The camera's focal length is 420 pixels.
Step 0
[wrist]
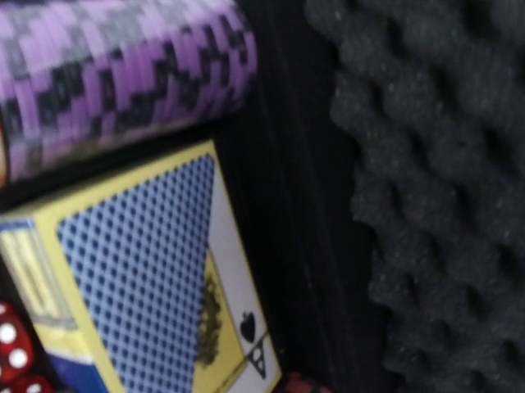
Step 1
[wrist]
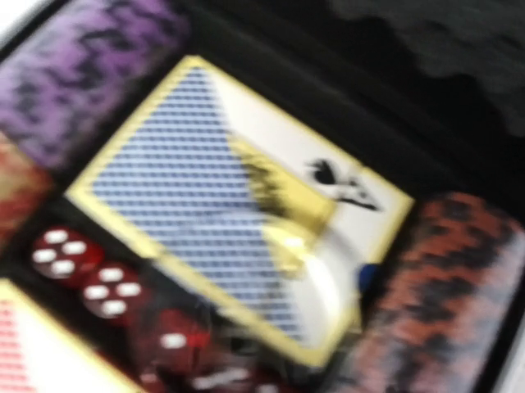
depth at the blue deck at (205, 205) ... 13 centimeters
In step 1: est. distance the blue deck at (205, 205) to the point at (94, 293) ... 4 centimeters
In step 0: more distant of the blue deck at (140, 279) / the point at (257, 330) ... The point at (257, 330)
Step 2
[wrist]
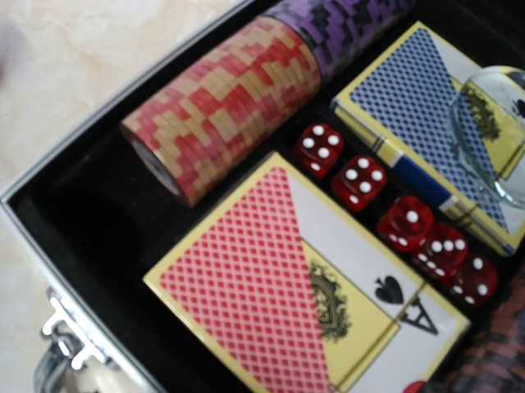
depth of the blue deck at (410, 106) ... 16 centimeters
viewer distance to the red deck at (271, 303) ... 13 centimeters
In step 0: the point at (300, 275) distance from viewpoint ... 14 centimeters
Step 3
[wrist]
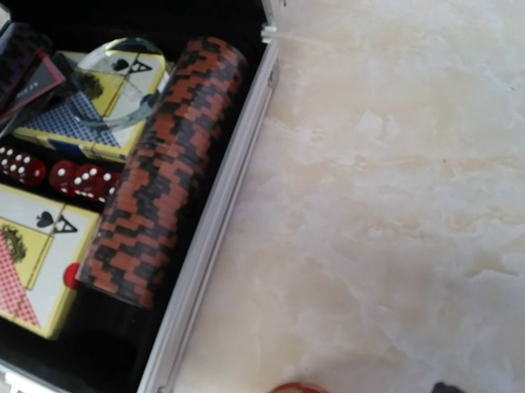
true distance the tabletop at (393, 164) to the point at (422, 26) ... 11 centimeters
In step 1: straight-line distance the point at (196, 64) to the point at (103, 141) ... 4 centimeters
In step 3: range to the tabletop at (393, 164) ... 22 centimeters
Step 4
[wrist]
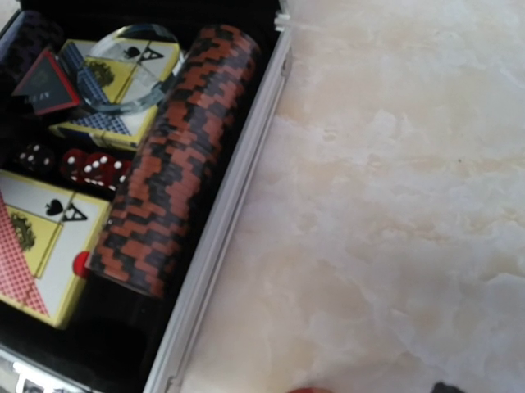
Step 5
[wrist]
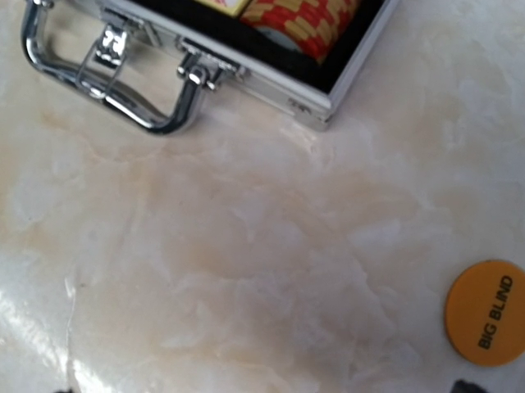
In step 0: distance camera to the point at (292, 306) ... 14 centimeters
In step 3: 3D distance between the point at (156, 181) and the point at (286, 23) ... 16 centimeters
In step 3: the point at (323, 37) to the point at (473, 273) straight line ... 17 centimeters
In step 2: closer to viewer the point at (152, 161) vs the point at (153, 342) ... The point at (153, 342)
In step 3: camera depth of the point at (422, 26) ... 26 centimeters
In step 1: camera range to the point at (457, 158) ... 13 centimeters
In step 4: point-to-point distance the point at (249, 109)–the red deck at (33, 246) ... 13 centimeters
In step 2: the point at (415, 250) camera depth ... 15 centimeters
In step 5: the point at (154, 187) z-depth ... 19 centimeters
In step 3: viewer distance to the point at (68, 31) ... 24 centimeters
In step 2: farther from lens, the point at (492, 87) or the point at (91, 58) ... The point at (91, 58)
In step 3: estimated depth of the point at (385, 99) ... 24 centimeters
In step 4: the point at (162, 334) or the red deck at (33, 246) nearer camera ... The point at (162, 334)
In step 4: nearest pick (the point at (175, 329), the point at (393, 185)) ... The point at (175, 329)
